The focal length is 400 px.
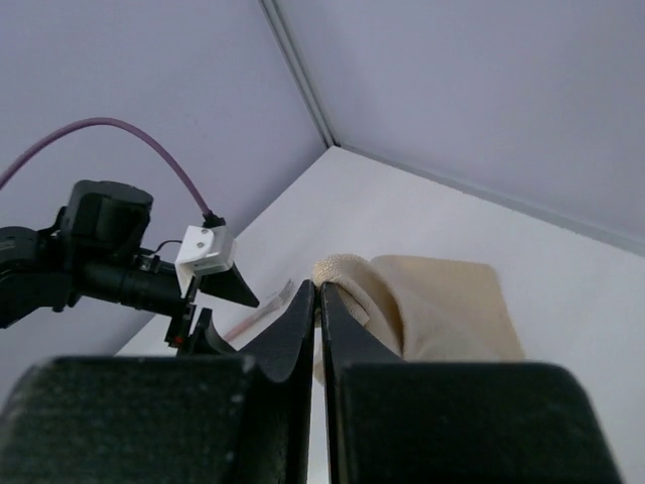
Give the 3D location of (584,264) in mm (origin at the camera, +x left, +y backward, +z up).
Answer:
(-378, -569, -34)

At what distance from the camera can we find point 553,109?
0.505m

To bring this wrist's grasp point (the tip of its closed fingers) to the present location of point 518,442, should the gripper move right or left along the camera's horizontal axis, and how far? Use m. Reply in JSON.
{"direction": "right", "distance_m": 0.017}

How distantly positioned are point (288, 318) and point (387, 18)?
612mm

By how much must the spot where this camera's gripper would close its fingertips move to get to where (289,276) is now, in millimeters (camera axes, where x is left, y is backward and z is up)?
(63, -608, -50)

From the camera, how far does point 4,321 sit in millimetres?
344

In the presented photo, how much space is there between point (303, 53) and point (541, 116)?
0.491 m

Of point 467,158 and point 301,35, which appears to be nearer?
point 467,158

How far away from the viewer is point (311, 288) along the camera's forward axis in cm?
13.3

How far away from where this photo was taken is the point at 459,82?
0.581m

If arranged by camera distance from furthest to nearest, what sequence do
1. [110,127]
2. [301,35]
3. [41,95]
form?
[301,35] → [110,127] → [41,95]

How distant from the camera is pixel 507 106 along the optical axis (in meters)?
0.552

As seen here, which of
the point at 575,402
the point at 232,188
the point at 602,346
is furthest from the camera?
the point at 232,188

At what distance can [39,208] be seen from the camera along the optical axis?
2.110ft

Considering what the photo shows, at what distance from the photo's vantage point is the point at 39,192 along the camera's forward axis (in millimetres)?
634

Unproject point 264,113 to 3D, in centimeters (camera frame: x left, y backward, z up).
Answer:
(12.8, -84.9, 27.6)

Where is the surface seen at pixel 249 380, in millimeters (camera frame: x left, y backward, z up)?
(7, -35, -13)

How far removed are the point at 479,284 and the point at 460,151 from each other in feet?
0.786

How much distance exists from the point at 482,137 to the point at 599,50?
8.52 inches

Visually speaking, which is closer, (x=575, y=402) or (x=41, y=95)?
(x=575, y=402)

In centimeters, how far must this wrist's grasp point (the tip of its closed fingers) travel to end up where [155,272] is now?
30.9

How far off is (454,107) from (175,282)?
1.619 ft

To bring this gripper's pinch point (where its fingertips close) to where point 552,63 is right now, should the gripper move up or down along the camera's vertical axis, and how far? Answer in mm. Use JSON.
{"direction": "up", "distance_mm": 230}

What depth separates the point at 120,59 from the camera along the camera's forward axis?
63.2 cm

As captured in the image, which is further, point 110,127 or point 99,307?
point 99,307

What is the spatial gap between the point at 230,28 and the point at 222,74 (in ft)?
0.266

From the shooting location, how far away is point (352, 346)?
0.085 meters
